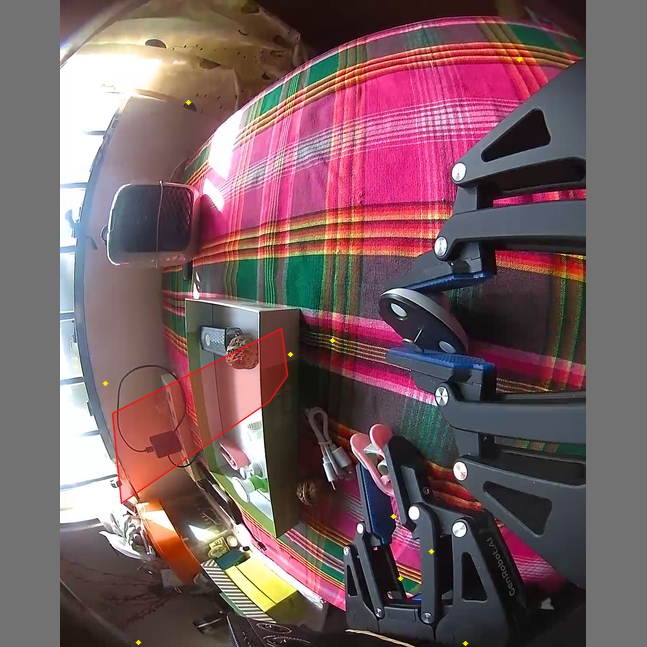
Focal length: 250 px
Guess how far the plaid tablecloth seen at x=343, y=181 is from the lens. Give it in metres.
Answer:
0.142 m.
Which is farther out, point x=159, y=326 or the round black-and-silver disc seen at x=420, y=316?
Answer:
Point x=159, y=326.
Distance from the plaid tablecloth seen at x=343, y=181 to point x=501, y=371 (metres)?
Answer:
0.144 m.
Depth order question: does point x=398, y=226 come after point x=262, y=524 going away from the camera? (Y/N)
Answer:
N.
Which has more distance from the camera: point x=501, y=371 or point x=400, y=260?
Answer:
Point x=400, y=260.
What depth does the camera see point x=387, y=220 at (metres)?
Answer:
0.129 m.
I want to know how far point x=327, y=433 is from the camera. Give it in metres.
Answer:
0.165 m.
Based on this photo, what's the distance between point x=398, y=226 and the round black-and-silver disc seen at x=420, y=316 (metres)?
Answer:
0.060 m.
